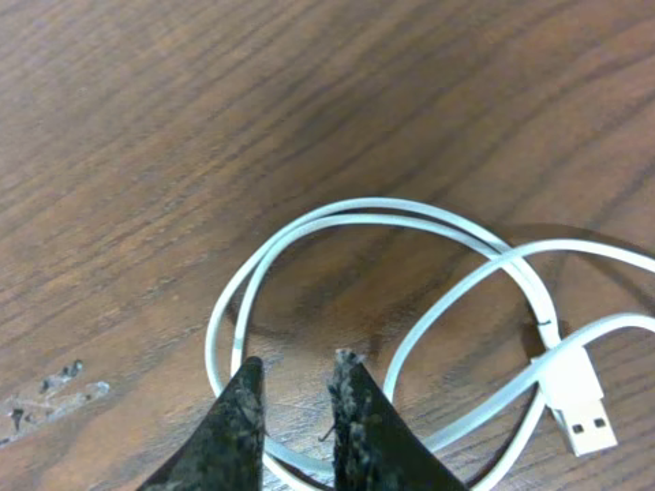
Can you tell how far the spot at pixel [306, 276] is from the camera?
5.7 in
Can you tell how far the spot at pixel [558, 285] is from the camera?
5.3 in
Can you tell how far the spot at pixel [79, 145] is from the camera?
6.2 in
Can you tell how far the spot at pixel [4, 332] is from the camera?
6.1 in
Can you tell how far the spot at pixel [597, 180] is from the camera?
5.4 in
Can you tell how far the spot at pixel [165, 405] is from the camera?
5.7 in
